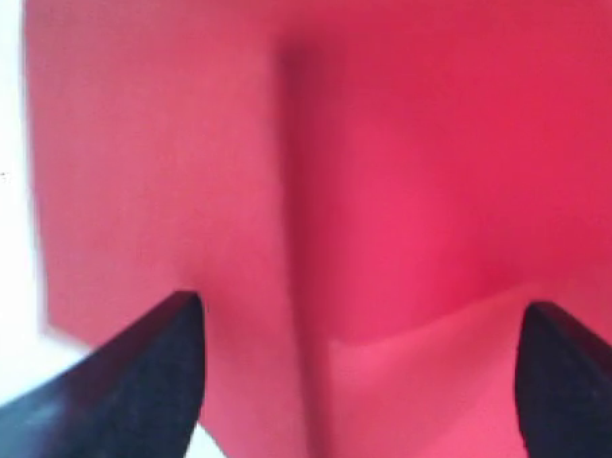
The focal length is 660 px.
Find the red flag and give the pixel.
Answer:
(388, 151)

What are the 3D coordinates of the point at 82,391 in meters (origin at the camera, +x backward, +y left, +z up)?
(-0.085, 0.027, -0.020)

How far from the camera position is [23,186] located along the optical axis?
0.40 m

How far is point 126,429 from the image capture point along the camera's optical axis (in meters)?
0.09

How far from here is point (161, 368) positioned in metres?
0.10

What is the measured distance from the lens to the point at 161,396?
0.328ft

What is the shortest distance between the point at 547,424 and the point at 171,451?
5.8 cm

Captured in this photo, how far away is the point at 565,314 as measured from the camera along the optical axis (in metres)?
0.11

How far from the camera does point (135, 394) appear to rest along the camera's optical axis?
0.09m

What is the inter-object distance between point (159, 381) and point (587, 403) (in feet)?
0.19

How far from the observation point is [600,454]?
8.6 centimetres

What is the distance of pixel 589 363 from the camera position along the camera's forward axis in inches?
3.66

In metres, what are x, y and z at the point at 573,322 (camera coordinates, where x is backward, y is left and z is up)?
(-0.108, -0.044, -0.015)
